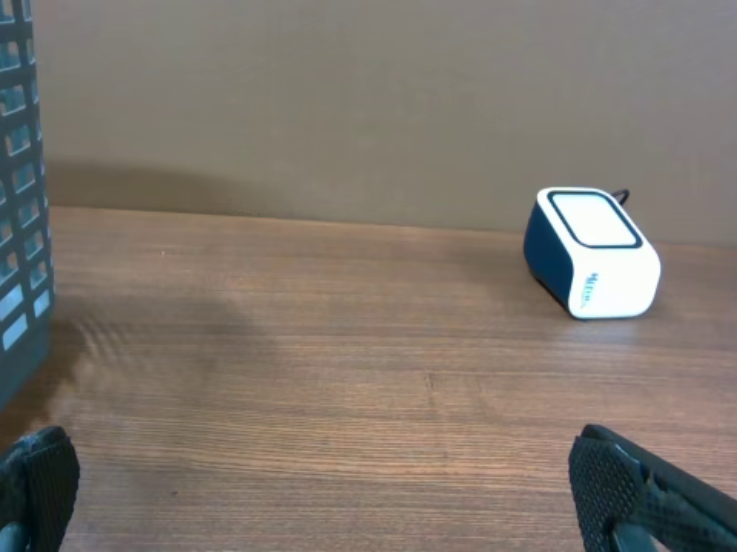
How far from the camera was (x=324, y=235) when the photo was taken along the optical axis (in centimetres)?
58.6

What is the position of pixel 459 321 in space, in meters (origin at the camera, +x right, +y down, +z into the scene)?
(0.081, 0.041, 0.457)

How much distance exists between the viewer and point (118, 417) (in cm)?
31.1

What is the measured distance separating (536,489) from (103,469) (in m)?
0.255

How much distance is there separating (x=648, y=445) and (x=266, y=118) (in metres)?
0.475

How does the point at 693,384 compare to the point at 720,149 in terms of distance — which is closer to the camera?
the point at 693,384

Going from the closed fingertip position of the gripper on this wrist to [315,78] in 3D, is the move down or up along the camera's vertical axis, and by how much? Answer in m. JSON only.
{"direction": "up", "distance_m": 0.251}

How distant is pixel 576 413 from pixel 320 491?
0.647 feet

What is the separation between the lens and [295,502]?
0.276 metres

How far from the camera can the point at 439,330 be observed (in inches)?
17.39

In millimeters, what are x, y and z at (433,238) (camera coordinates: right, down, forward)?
(77, -45, 606)

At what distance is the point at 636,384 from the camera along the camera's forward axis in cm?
40.5

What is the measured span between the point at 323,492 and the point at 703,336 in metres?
0.391

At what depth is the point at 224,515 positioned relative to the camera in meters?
0.263

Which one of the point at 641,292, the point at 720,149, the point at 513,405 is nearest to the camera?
the point at 513,405

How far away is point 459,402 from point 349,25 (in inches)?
15.57

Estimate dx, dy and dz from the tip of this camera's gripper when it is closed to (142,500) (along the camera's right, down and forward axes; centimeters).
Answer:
(-11.6, 9.0, 16.8)

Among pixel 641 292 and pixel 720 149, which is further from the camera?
pixel 720 149

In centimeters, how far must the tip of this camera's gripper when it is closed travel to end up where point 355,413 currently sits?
25.4

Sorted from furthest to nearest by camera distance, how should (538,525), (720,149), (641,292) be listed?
(720,149) > (641,292) > (538,525)

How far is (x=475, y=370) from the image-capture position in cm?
39.8

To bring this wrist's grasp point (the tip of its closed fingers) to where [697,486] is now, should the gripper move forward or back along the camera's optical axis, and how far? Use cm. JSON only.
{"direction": "back", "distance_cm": 2.2}

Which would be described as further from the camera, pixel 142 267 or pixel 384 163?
pixel 384 163

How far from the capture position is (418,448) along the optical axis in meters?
0.321

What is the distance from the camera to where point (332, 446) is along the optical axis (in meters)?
0.313

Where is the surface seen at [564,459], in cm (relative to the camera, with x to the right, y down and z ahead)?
(12.4, 11.7, 32.8)

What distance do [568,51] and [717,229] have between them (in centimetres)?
31.7
